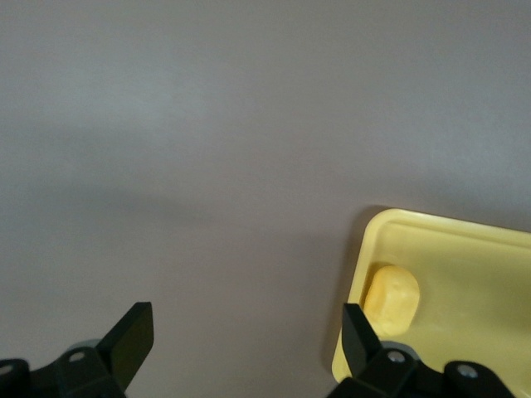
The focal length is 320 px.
**Question:** How far to the left or right of where the gripper is pointing is the potato? A rough figure will do.
**Answer:** 160mm to the right.

**Question:** What is the remaining forward travel for the fingers to reach the potato? A rough figure will do.
**Answer:** 222mm.

